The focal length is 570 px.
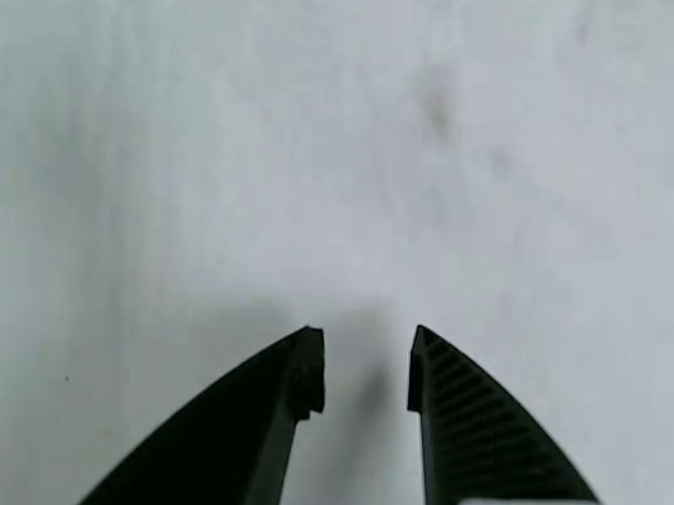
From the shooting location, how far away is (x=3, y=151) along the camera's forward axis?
165 millimetres

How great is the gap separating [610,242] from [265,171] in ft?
0.278

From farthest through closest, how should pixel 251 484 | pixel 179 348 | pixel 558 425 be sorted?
pixel 179 348 → pixel 558 425 → pixel 251 484

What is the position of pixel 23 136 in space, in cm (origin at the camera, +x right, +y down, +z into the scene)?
(-8.8, -3.3, 16.4)

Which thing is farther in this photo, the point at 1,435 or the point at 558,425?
the point at 1,435

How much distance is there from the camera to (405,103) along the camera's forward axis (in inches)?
5.58

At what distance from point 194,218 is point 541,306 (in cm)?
8.9

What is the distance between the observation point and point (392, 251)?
138mm

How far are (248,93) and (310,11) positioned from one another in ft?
0.087

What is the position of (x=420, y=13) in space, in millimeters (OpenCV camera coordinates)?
(21, -60, 143)

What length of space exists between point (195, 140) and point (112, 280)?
0.142ft

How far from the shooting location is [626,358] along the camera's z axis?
12.4 centimetres

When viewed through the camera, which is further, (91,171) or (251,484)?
(91,171)

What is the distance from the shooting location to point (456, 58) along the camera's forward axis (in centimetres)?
14.0

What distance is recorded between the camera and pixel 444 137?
13.9cm

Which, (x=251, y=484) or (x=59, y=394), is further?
(x=59, y=394)

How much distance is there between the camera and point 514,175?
134 millimetres

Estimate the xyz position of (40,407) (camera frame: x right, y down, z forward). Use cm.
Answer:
(-7.9, 4.1, 15.4)

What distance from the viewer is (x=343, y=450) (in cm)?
13.5

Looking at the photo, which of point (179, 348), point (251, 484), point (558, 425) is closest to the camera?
point (251, 484)

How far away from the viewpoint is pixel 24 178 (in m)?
0.163

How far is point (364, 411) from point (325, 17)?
10.0 centimetres

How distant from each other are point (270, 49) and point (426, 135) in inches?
1.88
